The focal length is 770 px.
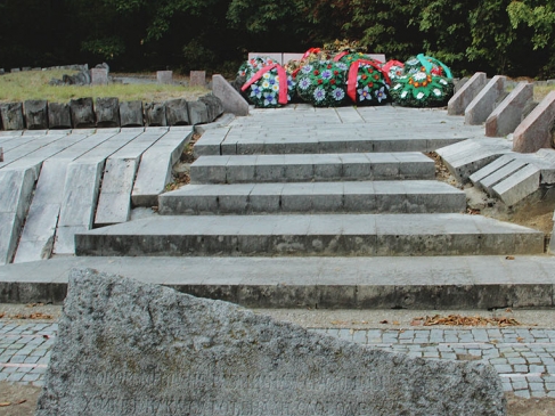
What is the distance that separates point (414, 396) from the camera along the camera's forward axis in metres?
2.20

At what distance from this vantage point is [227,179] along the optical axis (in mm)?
6455

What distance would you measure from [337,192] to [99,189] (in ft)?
5.95

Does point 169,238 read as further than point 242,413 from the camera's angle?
Yes

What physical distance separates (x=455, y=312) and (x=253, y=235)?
5.04 ft

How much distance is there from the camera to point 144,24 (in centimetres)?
2692

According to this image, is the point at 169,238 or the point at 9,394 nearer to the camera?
the point at 9,394

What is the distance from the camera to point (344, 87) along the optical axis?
11.0 meters

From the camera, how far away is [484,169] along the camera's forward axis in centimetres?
591

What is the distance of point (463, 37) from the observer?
59.0 feet

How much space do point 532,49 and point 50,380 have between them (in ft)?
54.2

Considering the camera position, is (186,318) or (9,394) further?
(9,394)

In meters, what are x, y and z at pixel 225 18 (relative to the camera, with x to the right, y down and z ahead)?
(-1.70, -6.20, 25.37)

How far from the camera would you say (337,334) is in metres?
4.06

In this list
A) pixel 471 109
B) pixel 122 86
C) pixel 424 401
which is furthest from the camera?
pixel 122 86

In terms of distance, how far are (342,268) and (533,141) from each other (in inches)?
88.7

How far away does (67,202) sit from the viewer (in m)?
5.89

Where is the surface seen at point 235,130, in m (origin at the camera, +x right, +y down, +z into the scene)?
(-0.43, -0.81, 8.12)

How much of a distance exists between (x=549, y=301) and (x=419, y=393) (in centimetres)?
239

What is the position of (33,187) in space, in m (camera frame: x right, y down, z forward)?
(-1.83, -0.16, 6.05)

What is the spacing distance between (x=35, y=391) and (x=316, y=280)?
1681 mm

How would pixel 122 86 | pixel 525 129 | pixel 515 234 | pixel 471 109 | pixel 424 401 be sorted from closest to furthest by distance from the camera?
pixel 424 401, pixel 515 234, pixel 525 129, pixel 471 109, pixel 122 86

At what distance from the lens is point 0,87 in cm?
1159
